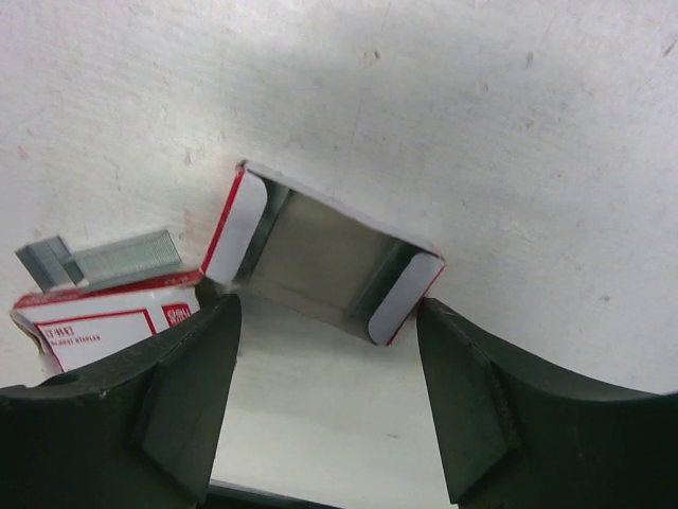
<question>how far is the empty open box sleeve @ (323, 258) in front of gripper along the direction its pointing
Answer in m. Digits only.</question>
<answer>0.007</answer>
